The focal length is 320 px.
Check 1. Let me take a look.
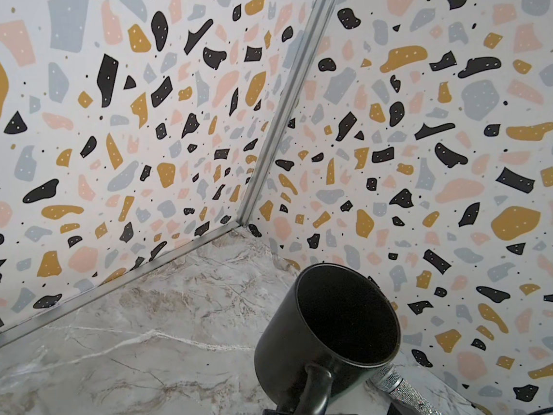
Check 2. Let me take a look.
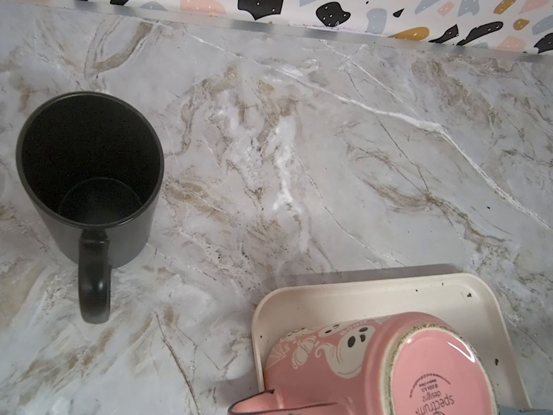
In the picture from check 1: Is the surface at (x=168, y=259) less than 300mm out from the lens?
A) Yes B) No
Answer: B
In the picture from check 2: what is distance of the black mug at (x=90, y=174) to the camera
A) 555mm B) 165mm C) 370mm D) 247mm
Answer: D
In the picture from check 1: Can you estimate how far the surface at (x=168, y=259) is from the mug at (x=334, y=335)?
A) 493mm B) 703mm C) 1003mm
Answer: A
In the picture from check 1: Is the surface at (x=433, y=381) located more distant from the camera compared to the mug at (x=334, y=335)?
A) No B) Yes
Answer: B
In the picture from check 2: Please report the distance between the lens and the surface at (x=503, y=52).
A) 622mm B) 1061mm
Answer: A
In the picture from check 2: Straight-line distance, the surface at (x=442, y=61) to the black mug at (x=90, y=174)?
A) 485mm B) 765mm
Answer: A
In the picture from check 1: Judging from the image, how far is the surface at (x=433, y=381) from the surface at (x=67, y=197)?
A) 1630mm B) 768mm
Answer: B
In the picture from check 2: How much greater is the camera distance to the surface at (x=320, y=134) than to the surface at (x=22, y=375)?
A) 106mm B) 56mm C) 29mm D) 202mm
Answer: D
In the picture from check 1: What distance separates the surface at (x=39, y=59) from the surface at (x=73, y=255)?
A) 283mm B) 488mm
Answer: A
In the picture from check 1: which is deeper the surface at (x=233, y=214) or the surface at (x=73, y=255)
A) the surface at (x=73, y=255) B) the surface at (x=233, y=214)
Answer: B
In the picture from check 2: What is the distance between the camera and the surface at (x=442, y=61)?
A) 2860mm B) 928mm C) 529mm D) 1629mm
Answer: C
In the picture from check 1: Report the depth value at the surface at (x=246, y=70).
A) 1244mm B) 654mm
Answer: B
